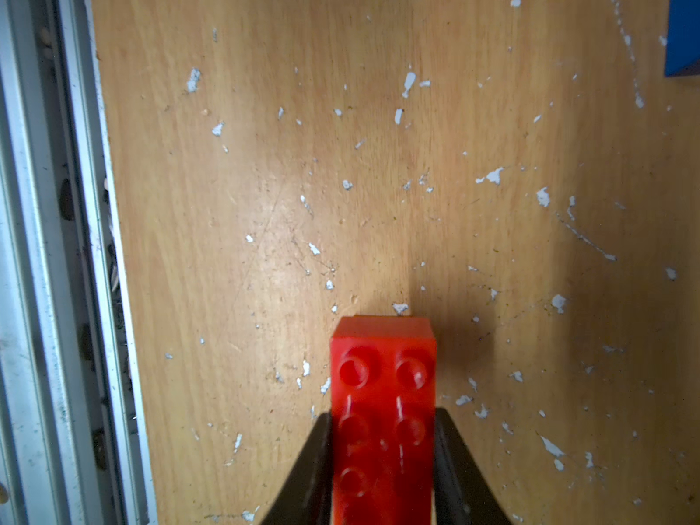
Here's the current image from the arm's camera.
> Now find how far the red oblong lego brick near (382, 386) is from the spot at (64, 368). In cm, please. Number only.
21.5
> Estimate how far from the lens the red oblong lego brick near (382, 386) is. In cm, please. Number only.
7.9
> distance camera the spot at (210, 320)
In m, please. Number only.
0.171
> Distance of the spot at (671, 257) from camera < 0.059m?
No
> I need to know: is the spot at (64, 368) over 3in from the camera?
Yes
